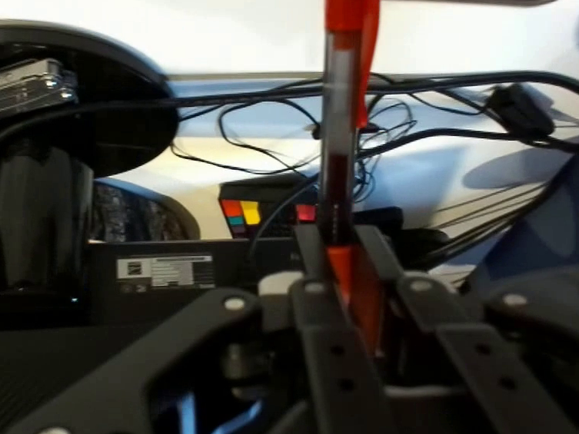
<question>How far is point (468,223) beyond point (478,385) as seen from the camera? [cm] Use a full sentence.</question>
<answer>The depth of point (468,223) minus the depth of point (478,385) comes out to 68.3cm.</answer>
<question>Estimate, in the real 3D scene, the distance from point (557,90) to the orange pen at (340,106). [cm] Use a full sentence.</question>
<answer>Measured in 3D, the distance from point (557,90) to the orange pen at (340,106) is 41.8cm.</answer>
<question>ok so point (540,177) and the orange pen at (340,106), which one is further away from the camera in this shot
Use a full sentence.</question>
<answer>Of point (540,177) and the orange pen at (340,106), the one with the larger depth is point (540,177).</answer>
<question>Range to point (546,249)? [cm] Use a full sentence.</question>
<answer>The z-distance from the camera to point (546,249) is 68.2cm.</answer>
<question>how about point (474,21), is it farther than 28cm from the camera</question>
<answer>Yes.</answer>
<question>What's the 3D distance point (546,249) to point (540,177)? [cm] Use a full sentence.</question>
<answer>The estimated distance from point (540,177) to point (546,249) is 8.3cm.</answer>
